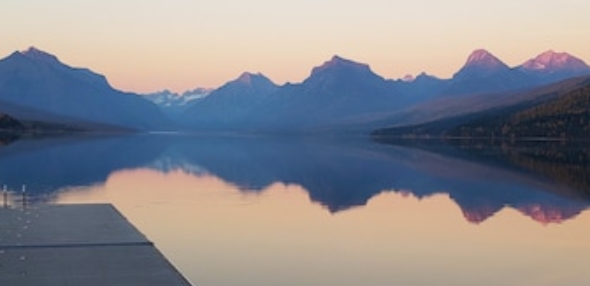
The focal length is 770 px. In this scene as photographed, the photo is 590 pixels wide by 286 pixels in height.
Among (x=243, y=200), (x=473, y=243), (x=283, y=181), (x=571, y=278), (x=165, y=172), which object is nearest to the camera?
(x=571, y=278)

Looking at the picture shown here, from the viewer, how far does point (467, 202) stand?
39878 millimetres

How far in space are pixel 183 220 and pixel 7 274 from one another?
15.9 meters

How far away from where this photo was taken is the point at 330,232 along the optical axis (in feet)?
94.9

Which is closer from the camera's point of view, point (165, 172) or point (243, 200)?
point (243, 200)

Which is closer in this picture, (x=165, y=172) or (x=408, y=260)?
(x=408, y=260)

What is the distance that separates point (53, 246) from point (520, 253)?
14314 mm

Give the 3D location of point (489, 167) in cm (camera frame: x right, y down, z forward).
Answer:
(1807, 231, 7139)

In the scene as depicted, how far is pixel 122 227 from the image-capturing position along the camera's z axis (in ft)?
77.5

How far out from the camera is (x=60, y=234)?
2195 cm

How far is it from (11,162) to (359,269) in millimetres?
56216

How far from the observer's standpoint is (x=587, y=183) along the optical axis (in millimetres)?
52521

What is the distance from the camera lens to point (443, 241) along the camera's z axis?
2712cm

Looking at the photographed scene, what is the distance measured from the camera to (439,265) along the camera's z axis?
22.4 meters

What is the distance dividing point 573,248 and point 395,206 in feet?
43.5

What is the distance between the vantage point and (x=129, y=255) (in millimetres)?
18714

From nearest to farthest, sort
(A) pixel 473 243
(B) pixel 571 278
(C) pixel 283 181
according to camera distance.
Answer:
(B) pixel 571 278 < (A) pixel 473 243 < (C) pixel 283 181

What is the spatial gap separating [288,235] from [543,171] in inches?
1709

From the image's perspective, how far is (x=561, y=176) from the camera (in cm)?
5925

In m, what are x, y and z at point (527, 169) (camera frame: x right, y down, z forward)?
(20.64, 2.36, 67.98)

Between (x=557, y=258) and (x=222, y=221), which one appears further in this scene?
(x=222, y=221)

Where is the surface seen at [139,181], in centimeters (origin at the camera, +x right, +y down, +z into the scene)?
(-1083, 271, 5366)

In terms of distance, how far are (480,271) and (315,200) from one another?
769 inches
